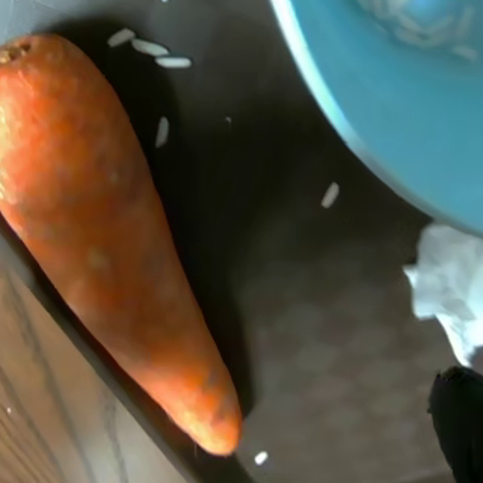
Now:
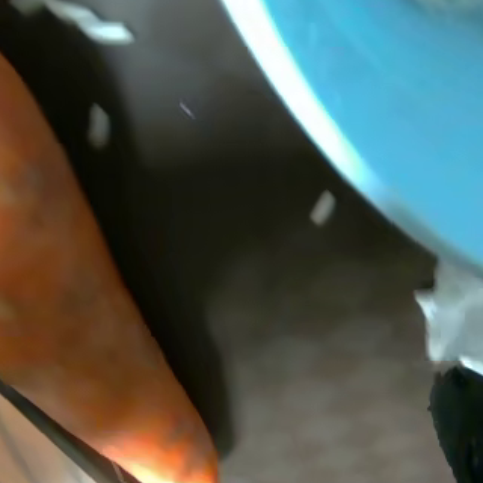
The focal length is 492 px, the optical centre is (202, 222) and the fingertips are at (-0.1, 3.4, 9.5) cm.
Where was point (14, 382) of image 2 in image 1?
[98, 324]
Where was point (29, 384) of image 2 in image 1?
[111, 324]
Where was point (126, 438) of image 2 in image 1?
[175, 375]
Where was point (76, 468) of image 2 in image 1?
[119, 422]
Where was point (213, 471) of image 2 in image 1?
[238, 422]
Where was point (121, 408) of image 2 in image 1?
[173, 350]
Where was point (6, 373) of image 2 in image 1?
[96, 315]
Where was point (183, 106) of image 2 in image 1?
[225, 116]
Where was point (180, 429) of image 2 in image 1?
[216, 375]
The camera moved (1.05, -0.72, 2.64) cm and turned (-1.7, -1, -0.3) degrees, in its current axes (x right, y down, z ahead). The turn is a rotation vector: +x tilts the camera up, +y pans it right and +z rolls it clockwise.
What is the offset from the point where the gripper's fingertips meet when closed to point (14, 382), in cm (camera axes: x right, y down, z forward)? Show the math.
Same point in image 1: (98, 324)
Lens distortion: small
Without the rotation = (98, 324) rotated by (1.7, 1, 0.3) degrees = (107, 308)
Parallax in x = 107 - 14 = 93 px
Pixels from centre = 107 - 202 = -95 px
Depth = (focal length · move right - pixels from centre · move ahead) / parallax = (492 · 1.05 - (-95) · 2.64) / 93 = (516.6 - (-250.8)) / 93 = 767.4 / 93 = 8.3 cm
Right of the camera = (x - centre x) · depth / focal length = (14 - 202) · 8.3 / 492 = -3.2 cm
Down from the camera = (y - centre y) · depth / focal length = (382 - 222) · 8.3 / 492 = 2.7 cm
Offset = (right, down, depth) - fingertips = (-3.2, 2.7, 8.3) - (-0.1, 3.4, 9.5) = (-3.1, -0.7, -1.2) cm
If I closed now, would that point be between the fingertips? maybe
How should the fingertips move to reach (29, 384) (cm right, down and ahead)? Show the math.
Same point in image 1: (111, 324)
Lens distortion: small
Without the rotation = (111, 324) rotated by (1.7, 1, 0.3) degrees = (120, 308)
Parallax in x = 120 - 29 = 91 px
Pixels from centre = 120 - 202 = -82 px
Depth = (focal length · move right - pixels from centre · move ahead) / parallax = (492 · 1.05 - (-82) · 2.64) / 91 = (516.6 - (-216.48)) / 91 = 733.08 / 91 = 8.1 cm
Right of the camera = (x - centre x) · depth / focal length = (29 - 202) · 8.1 / 492 = -2.8 cm
Down from the camera = (y - centre y) · depth / focal length = (384 - 222) · 8.1 / 492 = 2.7 cm
Offset = (right, down, depth) - fingertips = (-2.8, 2.7, 8.1) - (-0.1, 3.4, 9.5) = (-2.7, -0.7, -1.4) cm
If I closed now, would that point be between the fingertips? maybe
